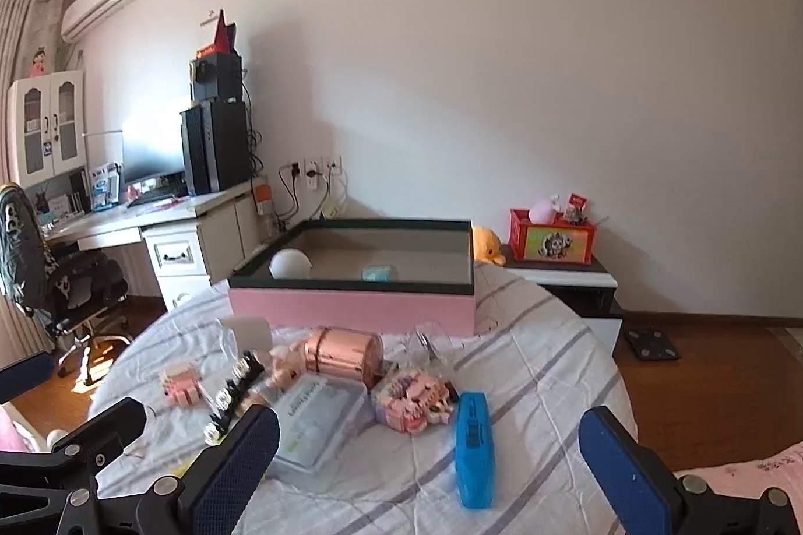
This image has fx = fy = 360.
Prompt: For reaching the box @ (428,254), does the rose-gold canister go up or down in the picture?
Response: up

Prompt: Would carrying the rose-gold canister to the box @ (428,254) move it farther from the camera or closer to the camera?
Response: farther

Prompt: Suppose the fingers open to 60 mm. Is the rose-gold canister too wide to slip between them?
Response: no

